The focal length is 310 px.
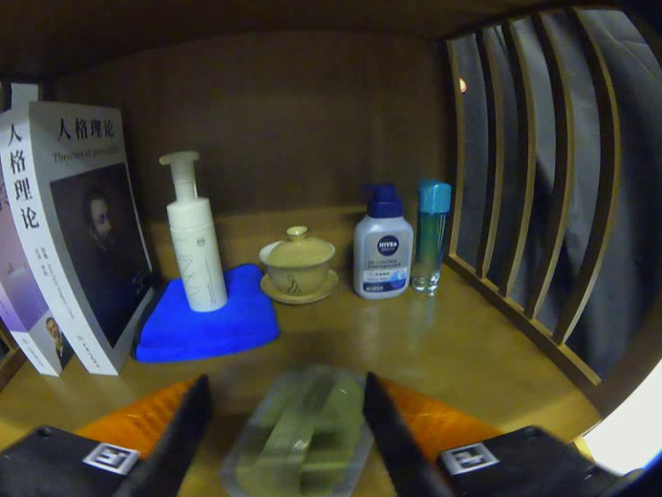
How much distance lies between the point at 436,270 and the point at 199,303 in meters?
0.267

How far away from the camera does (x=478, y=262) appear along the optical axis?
360 mm

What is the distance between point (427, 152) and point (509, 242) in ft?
0.573

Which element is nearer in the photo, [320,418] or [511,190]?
[320,418]

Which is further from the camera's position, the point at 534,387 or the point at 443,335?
the point at 443,335

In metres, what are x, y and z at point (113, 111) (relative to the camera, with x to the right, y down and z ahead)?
(-0.224, -0.173, 0.241)

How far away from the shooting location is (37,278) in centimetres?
15.8

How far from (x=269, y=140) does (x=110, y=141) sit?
183 millimetres

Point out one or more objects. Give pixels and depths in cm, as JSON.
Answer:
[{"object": "white pump bottle", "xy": [196, 243], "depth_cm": 27.3}]

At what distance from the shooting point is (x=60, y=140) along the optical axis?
15.7 cm

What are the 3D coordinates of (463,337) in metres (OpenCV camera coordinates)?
(0.132, 0.097, 0.275)

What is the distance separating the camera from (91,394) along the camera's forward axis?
0.598 ft

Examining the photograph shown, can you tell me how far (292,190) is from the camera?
375mm

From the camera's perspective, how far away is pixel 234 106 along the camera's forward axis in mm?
320

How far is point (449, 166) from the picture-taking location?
39.2 cm

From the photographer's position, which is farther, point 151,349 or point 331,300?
point 331,300

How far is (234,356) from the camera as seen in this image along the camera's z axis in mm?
254

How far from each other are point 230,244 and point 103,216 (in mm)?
174
